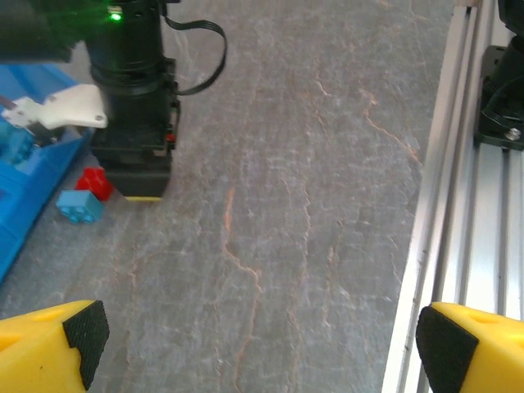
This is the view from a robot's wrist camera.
If the camera were rotated 180 degrees about its viewing axis, would the blue brick @ (80, 206) appear to the right of the gripper?
Yes.

Moving the red lego @ (93, 180) which way, right or left, would make it less off-centre in the picture?
Right.

